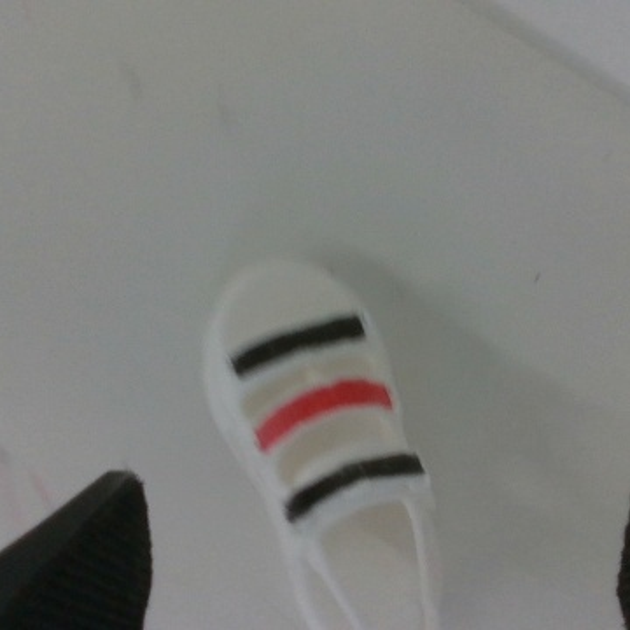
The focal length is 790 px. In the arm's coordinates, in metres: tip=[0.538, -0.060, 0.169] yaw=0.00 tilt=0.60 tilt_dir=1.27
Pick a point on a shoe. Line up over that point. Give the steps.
Shoe: pixel (319, 429)
Where the gripper would land: (298, 517)
Gap right in the image ≈ 0.006 m
Gap up in the image ≈ 0.024 m
Image right, in the arm's axes = (cos(yaw), sin(yaw)) = (cos(0.00), sin(0.00)) = (1.000, 0.000)
Image up, in the arm's axes = (-sin(yaw), cos(yaw)) = (0.000, 1.000)
Move = gap right × image right + gap up × image up = 0.006 × (1.000, 0.000) + 0.024 × (0.000, 1.000) = (0.006, 0.024) m
Target = tip + move = (0.538, -0.060) + (0.006, 0.024) = (0.544, -0.036) m
Length of the move = √(0.006² + 0.024²) = 0.025 m
Lined up already (within 0.02 m)? 0.025 ≥ 0.02, so no
